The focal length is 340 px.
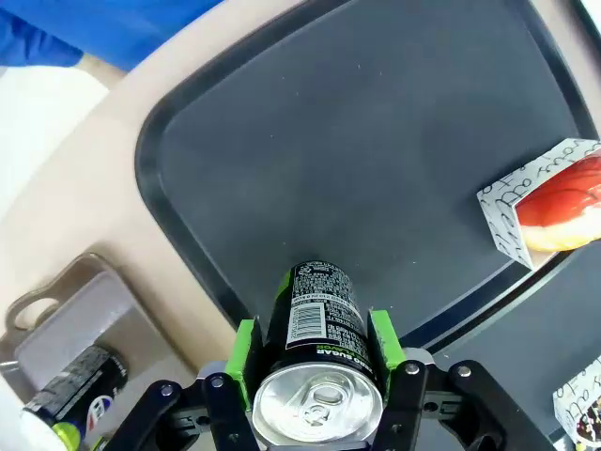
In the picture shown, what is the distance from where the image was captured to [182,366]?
271mm

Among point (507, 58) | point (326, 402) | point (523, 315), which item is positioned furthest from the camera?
point (523, 315)

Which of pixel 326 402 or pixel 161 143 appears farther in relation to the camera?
pixel 161 143

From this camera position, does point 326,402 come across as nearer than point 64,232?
Yes

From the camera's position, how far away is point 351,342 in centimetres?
11.6

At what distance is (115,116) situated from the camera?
8.67 inches

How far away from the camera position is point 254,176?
9.06 inches

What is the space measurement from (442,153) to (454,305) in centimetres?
12.0

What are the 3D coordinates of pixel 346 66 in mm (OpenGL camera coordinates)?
(27, 120, -209)

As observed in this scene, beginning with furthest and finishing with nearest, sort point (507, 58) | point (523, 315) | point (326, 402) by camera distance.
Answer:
point (523, 315), point (507, 58), point (326, 402)

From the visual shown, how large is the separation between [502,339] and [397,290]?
0.119 m

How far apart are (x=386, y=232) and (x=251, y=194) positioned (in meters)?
0.100

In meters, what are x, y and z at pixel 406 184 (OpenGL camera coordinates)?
(0.070, 0.041, -0.230)

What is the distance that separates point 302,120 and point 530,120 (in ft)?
0.582

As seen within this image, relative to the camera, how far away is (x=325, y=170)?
8.98 inches

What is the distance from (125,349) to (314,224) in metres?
0.206

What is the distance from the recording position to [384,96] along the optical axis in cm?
21.4

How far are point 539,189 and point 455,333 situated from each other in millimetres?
140

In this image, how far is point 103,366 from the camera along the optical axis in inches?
9.61

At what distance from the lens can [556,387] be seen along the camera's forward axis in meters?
0.281

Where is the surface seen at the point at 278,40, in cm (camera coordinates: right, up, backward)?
(-2.0, 13.8, -20.4)

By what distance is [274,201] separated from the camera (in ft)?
0.769

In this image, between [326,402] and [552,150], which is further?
[552,150]
